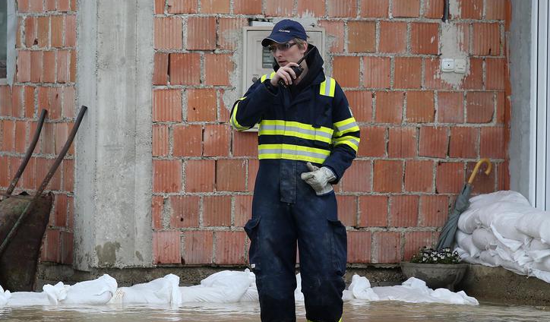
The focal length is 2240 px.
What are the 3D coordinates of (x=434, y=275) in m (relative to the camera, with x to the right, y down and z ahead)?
(1.33, 0.95, 18.59)

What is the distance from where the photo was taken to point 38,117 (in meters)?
19.8

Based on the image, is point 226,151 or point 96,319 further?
point 226,151

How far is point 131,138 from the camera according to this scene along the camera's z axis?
18554 mm

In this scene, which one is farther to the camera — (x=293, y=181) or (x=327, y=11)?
(x=327, y=11)

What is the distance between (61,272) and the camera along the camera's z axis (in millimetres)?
19380

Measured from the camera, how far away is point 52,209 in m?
19.6

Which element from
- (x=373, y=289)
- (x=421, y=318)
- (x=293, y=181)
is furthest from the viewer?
(x=373, y=289)

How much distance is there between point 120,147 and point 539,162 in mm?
3757

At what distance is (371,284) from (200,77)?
2442 mm

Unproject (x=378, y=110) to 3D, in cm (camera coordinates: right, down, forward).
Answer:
(89, -44, 1934)

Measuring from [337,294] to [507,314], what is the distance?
308 centimetres

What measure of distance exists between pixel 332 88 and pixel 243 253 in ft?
18.1

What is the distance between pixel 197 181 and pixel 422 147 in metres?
2.10

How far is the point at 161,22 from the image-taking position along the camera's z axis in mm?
18561

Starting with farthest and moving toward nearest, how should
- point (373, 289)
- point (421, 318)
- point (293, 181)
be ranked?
point (373, 289)
point (421, 318)
point (293, 181)

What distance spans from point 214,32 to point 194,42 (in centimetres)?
19

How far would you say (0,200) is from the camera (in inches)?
743

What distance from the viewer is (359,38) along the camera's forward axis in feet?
63.2

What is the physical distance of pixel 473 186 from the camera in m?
19.9

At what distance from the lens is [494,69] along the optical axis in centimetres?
1981

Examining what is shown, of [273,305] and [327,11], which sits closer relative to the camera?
[273,305]

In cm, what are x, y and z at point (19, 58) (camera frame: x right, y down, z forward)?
(-230, -92, 2017)
